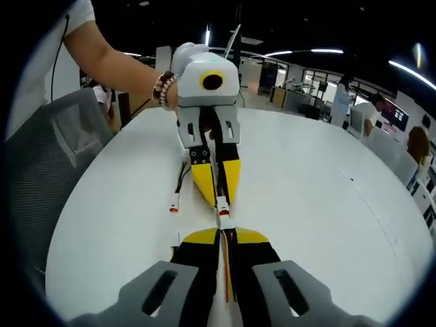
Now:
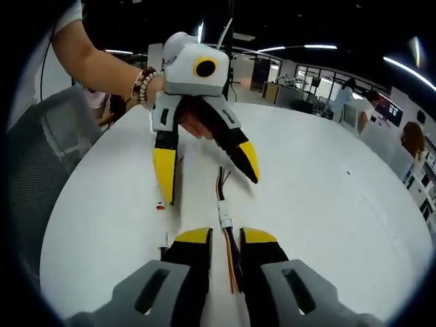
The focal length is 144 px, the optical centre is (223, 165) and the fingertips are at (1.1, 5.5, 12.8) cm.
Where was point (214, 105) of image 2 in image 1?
[220, 117]
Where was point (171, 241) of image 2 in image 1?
[180, 241]
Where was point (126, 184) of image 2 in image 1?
[139, 186]
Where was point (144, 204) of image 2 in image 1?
[156, 205]
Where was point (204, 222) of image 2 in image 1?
[213, 223]
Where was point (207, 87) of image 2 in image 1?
[216, 98]
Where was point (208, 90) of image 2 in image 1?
[219, 100]
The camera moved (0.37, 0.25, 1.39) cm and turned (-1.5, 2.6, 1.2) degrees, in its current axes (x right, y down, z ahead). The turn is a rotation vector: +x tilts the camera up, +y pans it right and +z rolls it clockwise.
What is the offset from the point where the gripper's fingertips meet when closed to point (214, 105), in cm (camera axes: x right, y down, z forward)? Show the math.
In image 1: (220, 117)
Lens distortion: small
Without the rotation = (220, 117) rotated by (1.5, -2.6, -1.2) degrees = (212, 113)
Shift in y = 113 - 105 = 8 px, too small to triangulate
Depth ~ 17.3 cm
Right of the camera ~ -1.2 cm
Down from the camera ~ -7.6 cm
From the fingertips = (right, down, depth) - fingertips = (-1.2, -7.6, 17.3) - (1.1, 5.5, 12.8) = (-2.3, -13.1, 4.5) cm
Between the fingers? no
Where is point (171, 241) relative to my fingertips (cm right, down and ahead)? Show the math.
In image 1: (180, 241)
Lens distortion: too large to triangulate
Depth ~ 11.9 cm
Right of the camera ~ -5.0 cm
Down from the camera ~ 7.3 cm
From the fingertips = (right, down, depth) - fingertips = (-5.0, 7.3, 11.9) - (1.1, 5.5, 12.8) = (-6.1, 1.8, -0.9) cm
Between the fingers? no
